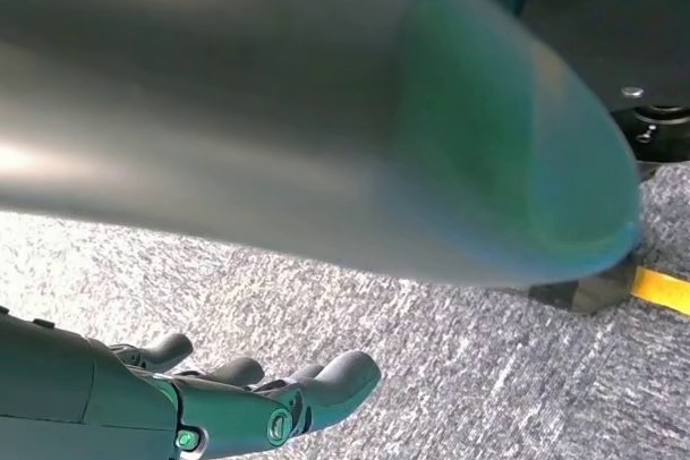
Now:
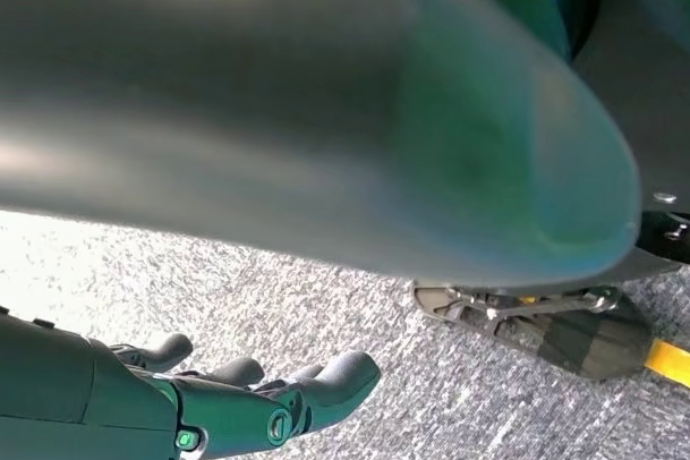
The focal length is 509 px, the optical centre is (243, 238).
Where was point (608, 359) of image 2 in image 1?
[597, 292]
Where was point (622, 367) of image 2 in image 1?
[610, 298]
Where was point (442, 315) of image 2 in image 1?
hidden
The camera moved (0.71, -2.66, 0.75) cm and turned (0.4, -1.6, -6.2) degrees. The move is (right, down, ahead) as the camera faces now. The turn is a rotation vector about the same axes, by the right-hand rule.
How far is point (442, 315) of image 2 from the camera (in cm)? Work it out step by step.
Match in image 1: hidden, so can't triangulate
Depth ≈ 70.1 cm
